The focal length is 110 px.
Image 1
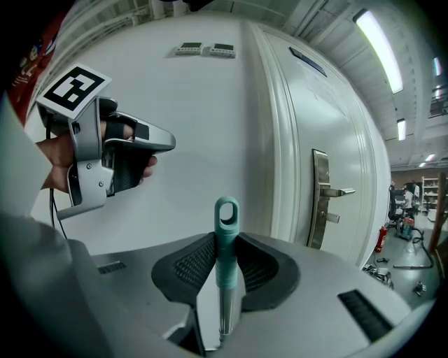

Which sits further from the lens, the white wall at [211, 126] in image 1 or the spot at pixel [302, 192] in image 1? The spot at pixel [302, 192] in image 1
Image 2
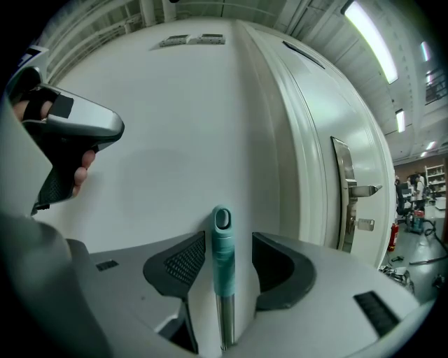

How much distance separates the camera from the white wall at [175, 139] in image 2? About 122 mm
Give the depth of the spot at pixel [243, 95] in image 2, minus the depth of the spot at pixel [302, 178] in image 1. -101 mm
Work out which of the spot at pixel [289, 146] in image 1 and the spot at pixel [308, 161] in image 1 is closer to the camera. The spot at pixel [289, 146] in image 1
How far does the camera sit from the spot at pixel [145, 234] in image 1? About 174 mm
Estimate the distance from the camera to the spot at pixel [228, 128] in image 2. About 136 mm
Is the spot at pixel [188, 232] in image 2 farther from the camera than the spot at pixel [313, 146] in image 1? No
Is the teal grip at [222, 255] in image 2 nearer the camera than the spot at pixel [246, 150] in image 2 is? Yes
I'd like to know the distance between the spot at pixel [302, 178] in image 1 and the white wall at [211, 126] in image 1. About 267 mm
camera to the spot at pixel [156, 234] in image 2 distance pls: About 102 mm
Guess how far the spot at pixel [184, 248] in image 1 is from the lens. About 67 mm
